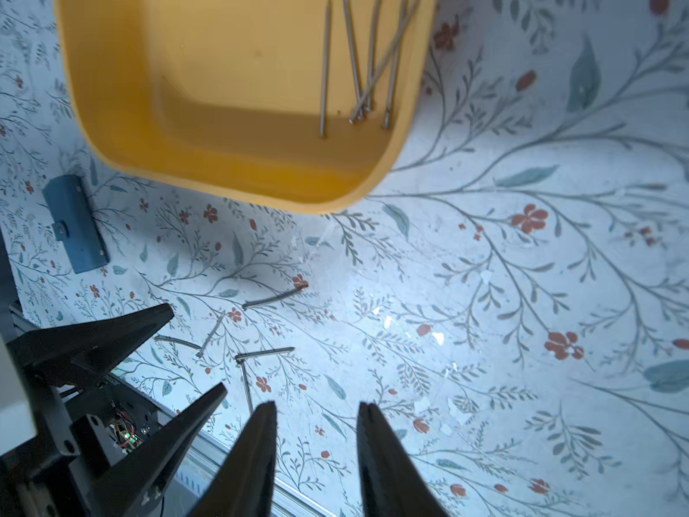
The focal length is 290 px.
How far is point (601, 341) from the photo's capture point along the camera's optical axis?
7.16 inches

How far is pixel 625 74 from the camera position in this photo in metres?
0.147

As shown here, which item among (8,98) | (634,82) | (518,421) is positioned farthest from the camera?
(8,98)

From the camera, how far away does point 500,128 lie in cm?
16.9

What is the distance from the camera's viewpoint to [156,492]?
154 millimetres

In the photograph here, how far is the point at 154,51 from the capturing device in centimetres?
22.3

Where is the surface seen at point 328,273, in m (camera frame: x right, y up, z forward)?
(-0.014, -0.011, 0.234)

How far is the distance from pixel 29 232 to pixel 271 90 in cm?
47.0

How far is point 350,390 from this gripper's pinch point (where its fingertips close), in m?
0.172

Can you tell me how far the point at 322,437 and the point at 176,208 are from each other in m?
0.255

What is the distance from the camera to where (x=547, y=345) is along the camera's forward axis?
0.632 ft

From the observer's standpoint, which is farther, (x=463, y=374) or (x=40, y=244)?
(x=40, y=244)

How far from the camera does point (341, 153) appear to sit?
199 mm

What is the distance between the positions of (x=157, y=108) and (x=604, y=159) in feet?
1.033

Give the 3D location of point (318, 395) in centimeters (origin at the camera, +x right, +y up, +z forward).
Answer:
(-2.6, -11.9, 27.3)

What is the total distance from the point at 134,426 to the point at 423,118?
530mm

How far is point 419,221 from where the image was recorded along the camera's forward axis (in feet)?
0.650

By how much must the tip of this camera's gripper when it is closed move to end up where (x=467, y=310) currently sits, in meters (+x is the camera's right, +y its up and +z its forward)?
(0.089, 0.017, 0.108)

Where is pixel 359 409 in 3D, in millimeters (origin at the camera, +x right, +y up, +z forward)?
(4, -45, 94)

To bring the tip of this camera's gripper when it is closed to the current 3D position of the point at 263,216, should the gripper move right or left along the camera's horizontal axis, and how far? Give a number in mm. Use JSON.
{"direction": "left", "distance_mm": 62}

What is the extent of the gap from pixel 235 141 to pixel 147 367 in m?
0.321

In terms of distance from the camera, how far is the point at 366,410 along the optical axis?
89 millimetres

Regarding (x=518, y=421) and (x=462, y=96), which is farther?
(x=518, y=421)

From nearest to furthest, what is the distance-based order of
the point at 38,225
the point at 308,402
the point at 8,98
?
the point at 308,402 → the point at 8,98 → the point at 38,225

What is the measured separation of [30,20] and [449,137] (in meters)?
0.444

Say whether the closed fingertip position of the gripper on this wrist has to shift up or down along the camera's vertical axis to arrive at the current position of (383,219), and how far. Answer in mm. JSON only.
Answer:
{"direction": "up", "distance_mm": 75}

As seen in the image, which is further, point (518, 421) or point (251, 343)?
point (251, 343)
